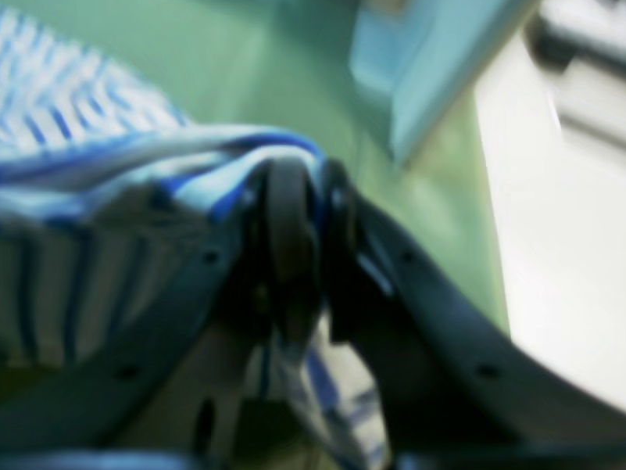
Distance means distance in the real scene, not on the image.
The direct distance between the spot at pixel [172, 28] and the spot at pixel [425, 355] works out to 47.7 cm.
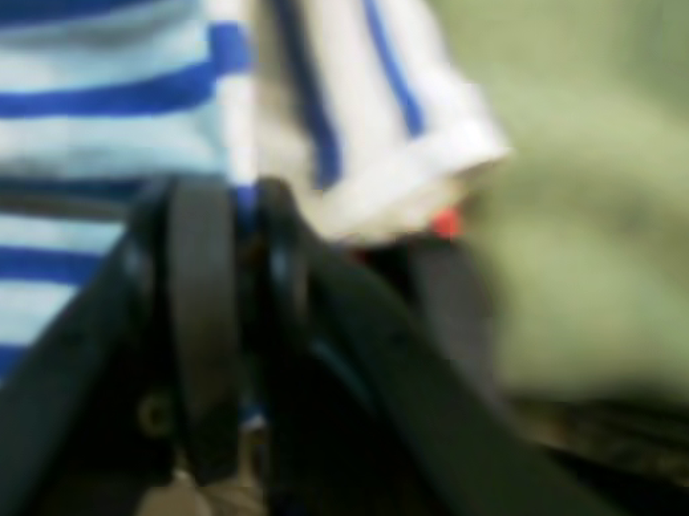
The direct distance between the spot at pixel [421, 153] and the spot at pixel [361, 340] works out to 6.4 cm.
